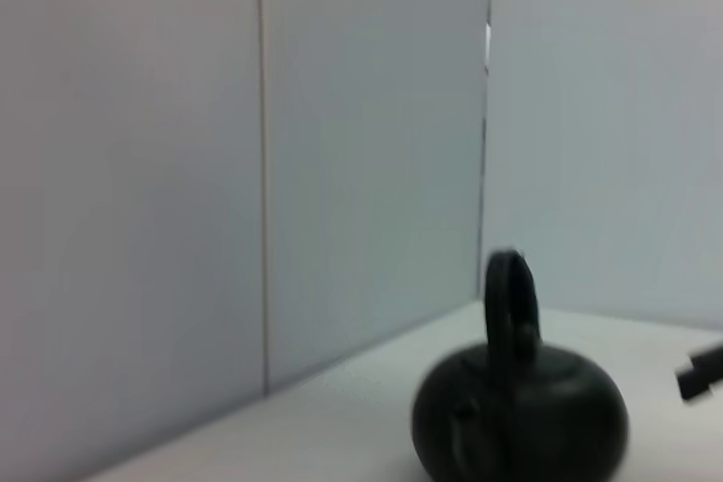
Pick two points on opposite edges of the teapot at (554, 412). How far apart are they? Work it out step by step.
Real size ≈ 11.6 cm
Endpoints: (449, 356), (624, 450)
Apparent size = sqrt((624 - 449)^2 + (450 - 356)^2) = 199 px
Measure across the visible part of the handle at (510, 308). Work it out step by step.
Real size ≈ 7.4 cm
Endpoints: (507, 250), (515, 373)
Apparent size = sqrt((515 - 507)^2 + (373 - 250)^2) = 123 px
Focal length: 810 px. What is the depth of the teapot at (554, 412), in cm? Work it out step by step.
Distance = focal length * real size / apparent size = 810 * 11.6 / 199 = 47.2 cm
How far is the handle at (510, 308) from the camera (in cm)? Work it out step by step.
Distance = focal length * real size / apparent size = 810 * 7.4 / 123 = 48.7 cm
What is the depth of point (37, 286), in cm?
49.5
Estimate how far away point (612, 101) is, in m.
0.91
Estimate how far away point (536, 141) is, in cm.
96.0
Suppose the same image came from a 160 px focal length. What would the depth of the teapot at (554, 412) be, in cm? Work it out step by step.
Distance = focal length * real size / apparent size = 160 * 11.6 / 199 = 9.3 cm
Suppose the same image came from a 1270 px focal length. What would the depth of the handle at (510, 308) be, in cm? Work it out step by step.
Distance = focal length * real size / apparent size = 1270 * 7.4 / 123 = 76.4 cm
